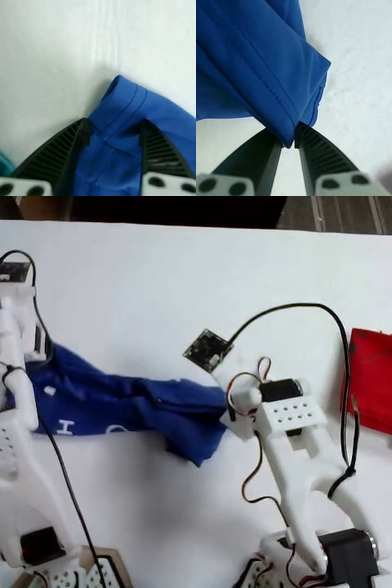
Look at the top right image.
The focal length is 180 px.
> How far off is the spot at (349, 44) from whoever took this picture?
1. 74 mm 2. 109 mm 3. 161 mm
3
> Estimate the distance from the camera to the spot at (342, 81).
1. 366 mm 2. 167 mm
2
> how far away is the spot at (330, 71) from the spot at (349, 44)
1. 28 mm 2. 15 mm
1
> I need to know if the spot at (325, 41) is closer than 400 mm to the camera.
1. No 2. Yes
2
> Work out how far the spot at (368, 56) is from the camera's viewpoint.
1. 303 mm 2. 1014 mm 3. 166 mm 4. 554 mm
3
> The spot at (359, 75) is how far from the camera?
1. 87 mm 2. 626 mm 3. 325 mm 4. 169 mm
4
